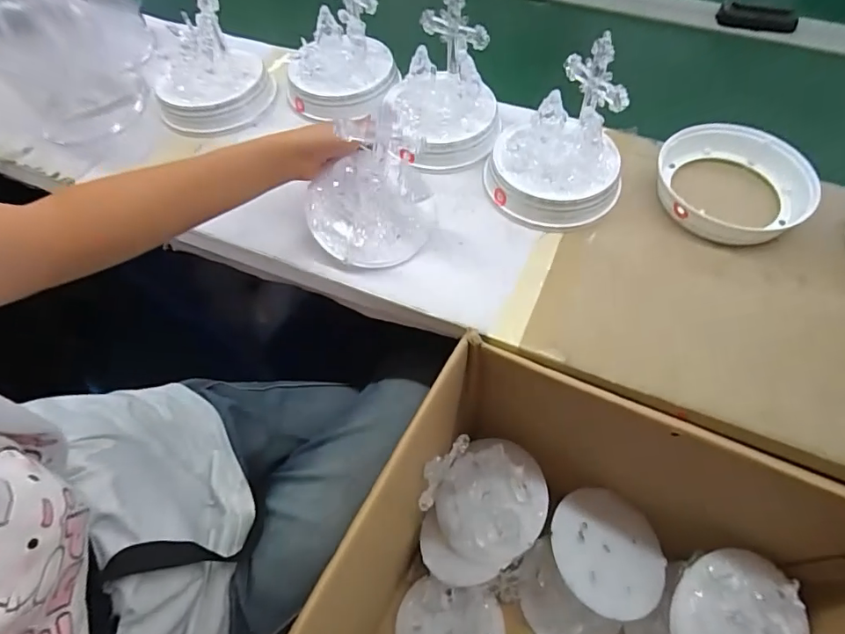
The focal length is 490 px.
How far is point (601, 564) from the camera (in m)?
0.541
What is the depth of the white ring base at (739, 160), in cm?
54.1
